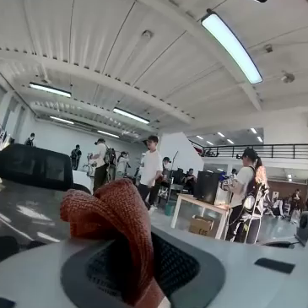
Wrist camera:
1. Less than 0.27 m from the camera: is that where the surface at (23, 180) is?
nope
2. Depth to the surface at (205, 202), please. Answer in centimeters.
192 cm
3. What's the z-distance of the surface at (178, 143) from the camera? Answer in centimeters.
546 cm
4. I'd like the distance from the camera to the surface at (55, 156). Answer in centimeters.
47 cm
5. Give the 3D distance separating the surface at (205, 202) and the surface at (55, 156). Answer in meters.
2.08 m
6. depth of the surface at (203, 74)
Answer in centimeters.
216 cm
